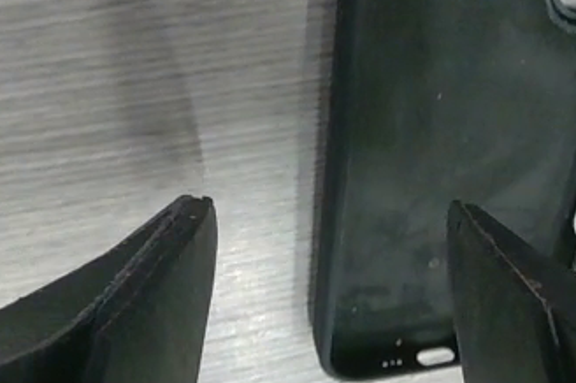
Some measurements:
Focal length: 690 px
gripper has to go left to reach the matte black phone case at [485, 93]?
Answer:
No
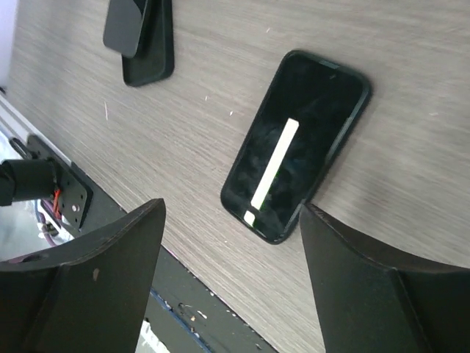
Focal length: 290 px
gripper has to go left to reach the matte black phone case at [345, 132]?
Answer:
No
